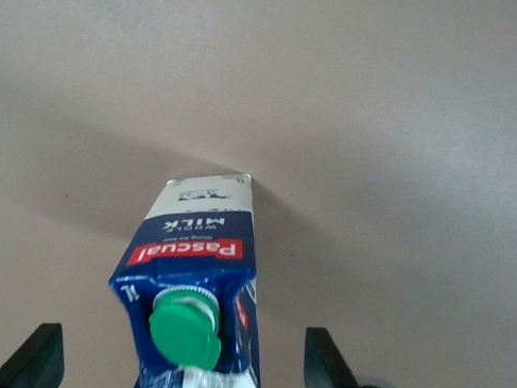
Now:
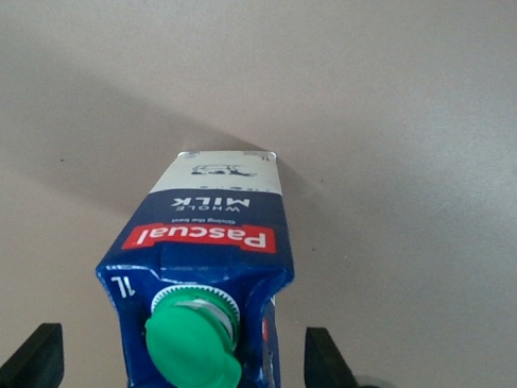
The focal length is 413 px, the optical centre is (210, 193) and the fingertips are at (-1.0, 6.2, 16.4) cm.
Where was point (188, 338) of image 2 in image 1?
[181, 327]
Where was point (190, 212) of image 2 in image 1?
[177, 232]
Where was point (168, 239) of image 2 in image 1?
[161, 255]
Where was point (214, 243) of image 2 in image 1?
[196, 255]
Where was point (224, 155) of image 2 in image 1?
[205, 181]
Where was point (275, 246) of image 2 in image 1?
[242, 253]
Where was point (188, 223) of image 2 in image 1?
[176, 241]
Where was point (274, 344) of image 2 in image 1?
[253, 332]
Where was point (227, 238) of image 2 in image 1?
[206, 250]
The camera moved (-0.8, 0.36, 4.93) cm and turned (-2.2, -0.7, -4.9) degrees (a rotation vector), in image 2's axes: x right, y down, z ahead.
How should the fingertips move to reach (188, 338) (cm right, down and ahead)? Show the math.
Same point in image 1: (181, 327)
Lens distortion: small
Corrected for the turn = (181, 327) rotated by (2.2, 0.7, 4.9) degrees = (176, 307)
Shift in y = 307 - 338 = -31 px
Pixels from centre = 307 - 193 = 114 px
Depth = (focal length × move down - pixels from centre × move ahead) / shift = (413 × 0.36 - 114 × 4.93) / (-31) = (148.68 - 562.02) / (-31) = -413.34 / (-31) = 13.3 cm
Right of the camera = (x - centre x) × depth / focal length = (188 - 210) × 13.3 / 413 = -0.7 cm
Down from the camera = (y - centre y) × depth / focal length = (338 - 193) × 13.3 / 413 = 4.7 cm
Offset = (right, down, depth) - fingertips = (-0.7, 4.7, 13.3) - (-1.0, 6.2, 16.4) = (0.3, -1.5, -3.1) cm
If I closed now, would that point be between the fingertips? maybe
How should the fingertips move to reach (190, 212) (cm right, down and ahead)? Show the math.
Same point in image 1: (177, 232)
Lens distortion: small
Corrected for the turn = (177, 232) rotated by (2.2, 0.7, 4.9) degrees = (180, 213)
Shift in x = 180 - 190 = -10 px
Pixels from centre = 180 - 210 = -30 px
Depth = (focal length × move right - pixels from centre × move ahead) / shift = (413 × (-0.8) - (-30) × 4.93) / (-10) = (-330.4 - (-147.9)) / (-10) = -182.5 / (-10) = 18.2 cm
Right of the camera = (x - centre x) × depth / focal length = (190 - 210) × 18.2 / 413 = -0.9 cm
Down from the camera = (y - centre y) × depth / focal length = (212 - 193) × 18.2 / 413 = 0.8 cm
Offset = (right, down, depth) - fingertips = (-0.9, 0.8, 18.2) - (-1.0, 6.2, 16.4) = (0.1, -5.4, 1.8) cm
If I closed now, would that point be between the fingertips? no
